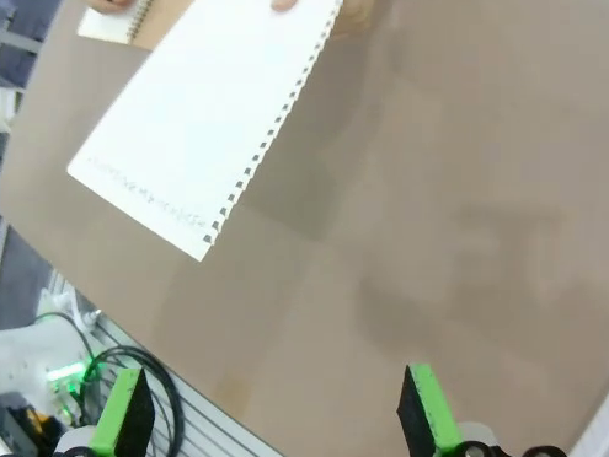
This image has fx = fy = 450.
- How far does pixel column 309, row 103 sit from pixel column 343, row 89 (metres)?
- 0.037 m
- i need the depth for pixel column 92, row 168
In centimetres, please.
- 27.2 cm
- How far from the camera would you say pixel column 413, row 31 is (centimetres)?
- 38.2 cm
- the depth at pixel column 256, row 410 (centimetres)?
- 42.7 cm
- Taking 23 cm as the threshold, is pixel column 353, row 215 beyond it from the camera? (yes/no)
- Yes
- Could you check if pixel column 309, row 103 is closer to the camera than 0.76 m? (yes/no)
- Yes
